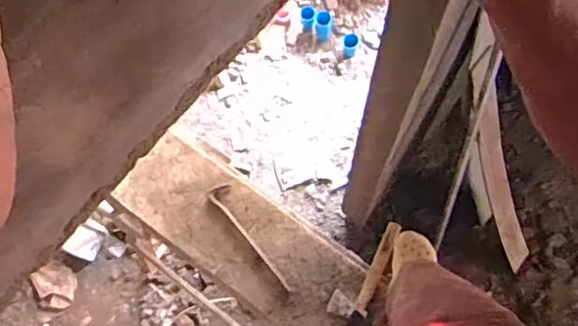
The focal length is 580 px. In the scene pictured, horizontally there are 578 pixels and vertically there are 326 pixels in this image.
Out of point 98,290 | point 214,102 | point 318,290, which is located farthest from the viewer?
point 214,102

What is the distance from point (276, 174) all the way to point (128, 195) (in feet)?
3.14

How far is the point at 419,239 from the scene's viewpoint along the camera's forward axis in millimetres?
1288

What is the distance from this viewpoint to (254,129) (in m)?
2.42

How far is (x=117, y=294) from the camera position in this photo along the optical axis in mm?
2154

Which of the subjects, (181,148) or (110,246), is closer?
(181,148)

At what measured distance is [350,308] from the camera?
1304 mm

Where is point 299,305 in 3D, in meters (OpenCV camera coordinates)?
(0.024, 0.331, 1.343)

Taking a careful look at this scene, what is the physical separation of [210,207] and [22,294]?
3.743 feet

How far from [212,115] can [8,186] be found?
7.484ft

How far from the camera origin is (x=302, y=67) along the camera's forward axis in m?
2.49

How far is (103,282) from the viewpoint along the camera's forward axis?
2.18 metres

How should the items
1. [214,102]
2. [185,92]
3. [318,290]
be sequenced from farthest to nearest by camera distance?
1. [214,102]
2. [318,290]
3. [185,92]

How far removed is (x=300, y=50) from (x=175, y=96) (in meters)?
2.15

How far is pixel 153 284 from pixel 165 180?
0.84 metres

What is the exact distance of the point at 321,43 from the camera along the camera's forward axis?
247.9 centimetres

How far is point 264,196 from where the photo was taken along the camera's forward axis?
1.43 meters

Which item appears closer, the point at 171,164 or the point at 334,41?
the point at 171,164

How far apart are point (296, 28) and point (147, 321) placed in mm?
1331

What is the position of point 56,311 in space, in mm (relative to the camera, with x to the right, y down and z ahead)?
(-871, 556, 2167)

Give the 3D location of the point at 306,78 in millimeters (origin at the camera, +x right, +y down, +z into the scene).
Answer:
(74, -364, 2484)

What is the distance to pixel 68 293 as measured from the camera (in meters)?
2.18
